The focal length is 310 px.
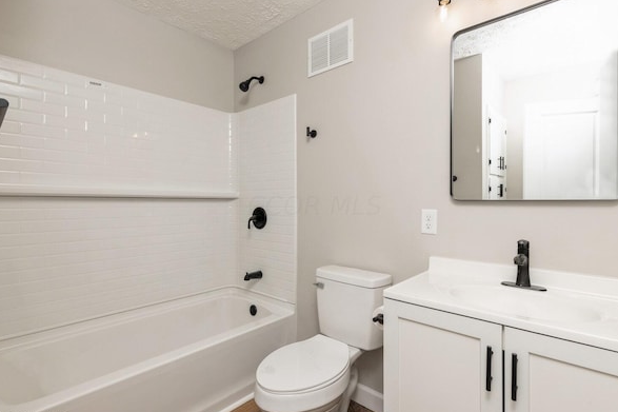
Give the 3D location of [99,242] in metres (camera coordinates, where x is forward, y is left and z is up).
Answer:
(1.94, 1.31, -0.23)

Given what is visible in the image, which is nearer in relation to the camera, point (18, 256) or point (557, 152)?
point (557, 152)

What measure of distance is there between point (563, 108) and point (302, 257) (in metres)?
1.60

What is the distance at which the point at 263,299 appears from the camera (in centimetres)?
238

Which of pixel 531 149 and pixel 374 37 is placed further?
pixel 374 37

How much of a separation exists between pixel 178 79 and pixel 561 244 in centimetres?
254

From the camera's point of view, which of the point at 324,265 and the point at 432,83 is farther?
the point at 324,265

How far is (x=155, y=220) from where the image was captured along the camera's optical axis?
2192 mm

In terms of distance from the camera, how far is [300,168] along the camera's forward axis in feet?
7.04

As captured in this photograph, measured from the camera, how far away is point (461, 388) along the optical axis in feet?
3.33

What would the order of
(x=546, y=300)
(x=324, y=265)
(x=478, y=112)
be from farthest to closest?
1. (x=324, y=265)
2. (x=478, y=112)
3. (x=546, y=300)

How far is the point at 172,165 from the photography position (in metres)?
2.27

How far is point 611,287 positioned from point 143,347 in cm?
248

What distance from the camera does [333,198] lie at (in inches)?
77.3

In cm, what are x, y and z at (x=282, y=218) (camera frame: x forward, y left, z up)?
(227, 19, -9)

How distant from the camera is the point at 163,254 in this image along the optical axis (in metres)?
2.24

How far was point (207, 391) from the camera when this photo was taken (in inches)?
66.3

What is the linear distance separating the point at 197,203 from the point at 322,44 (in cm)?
147

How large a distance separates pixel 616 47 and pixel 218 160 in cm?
237

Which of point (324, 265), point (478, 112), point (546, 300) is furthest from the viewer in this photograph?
point (324, 265)

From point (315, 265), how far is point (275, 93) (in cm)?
131

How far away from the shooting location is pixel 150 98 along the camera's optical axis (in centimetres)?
215

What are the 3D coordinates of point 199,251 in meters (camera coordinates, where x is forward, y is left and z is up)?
(2.43, 0.86, -0.36)
